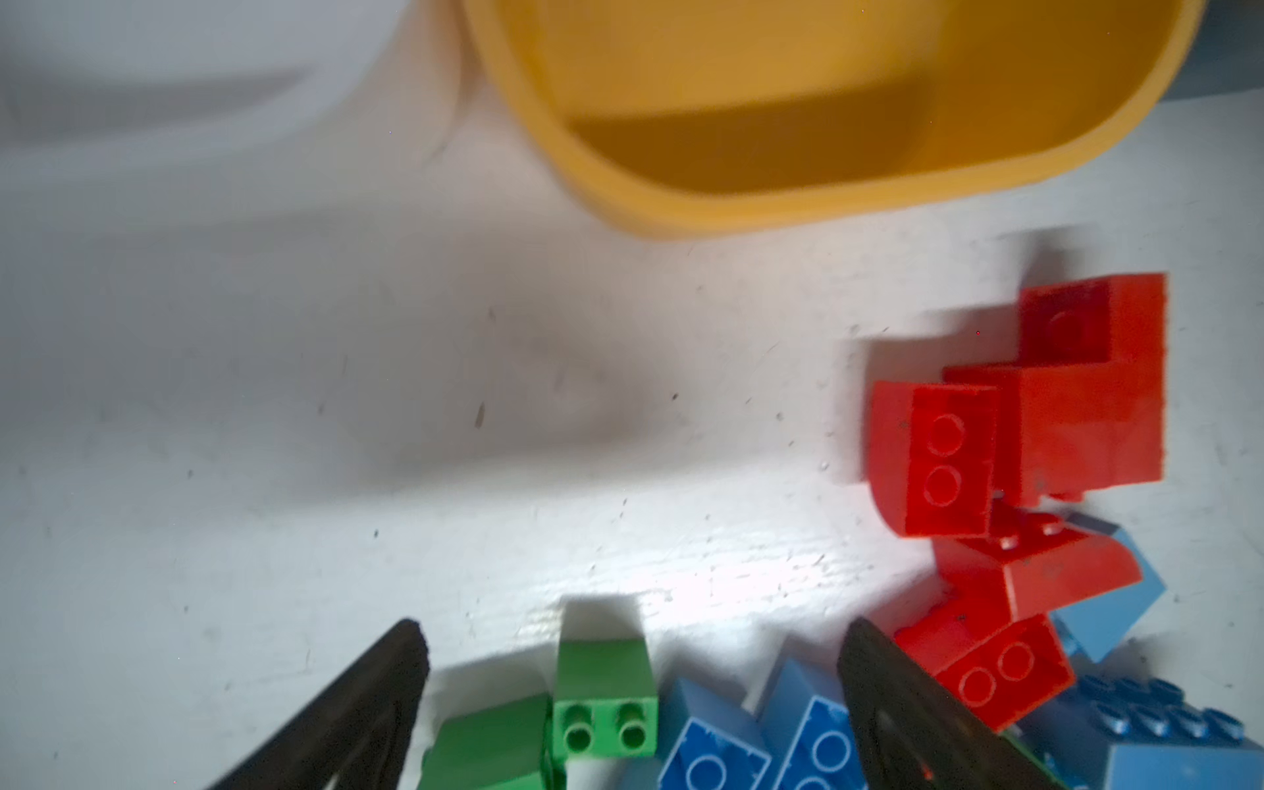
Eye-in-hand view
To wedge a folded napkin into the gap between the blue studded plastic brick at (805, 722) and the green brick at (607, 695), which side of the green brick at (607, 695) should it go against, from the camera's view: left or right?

Right.

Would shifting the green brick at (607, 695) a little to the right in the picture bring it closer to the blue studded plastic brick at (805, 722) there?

Yes.

